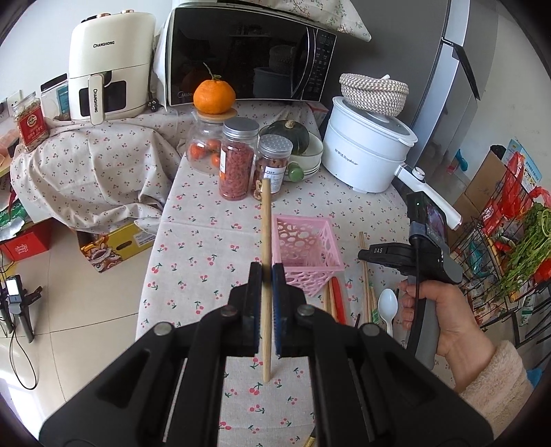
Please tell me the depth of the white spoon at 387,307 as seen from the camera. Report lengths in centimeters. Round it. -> 28
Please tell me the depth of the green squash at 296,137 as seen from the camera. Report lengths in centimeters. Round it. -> 42
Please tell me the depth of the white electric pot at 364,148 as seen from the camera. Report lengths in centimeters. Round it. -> 40
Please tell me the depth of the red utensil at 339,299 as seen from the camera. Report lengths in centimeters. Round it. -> 29
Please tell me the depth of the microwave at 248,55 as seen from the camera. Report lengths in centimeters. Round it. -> 39
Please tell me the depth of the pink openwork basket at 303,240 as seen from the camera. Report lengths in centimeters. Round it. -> 28
